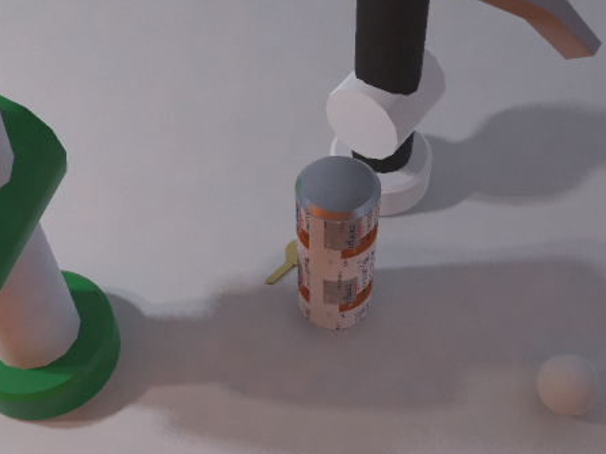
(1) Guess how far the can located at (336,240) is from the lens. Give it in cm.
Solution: 51.6cm
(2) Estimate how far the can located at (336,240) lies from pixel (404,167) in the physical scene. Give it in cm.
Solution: 15.9cm
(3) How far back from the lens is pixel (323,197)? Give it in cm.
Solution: 50.8cm
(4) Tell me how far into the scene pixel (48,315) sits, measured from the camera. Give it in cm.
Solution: 52.0cm
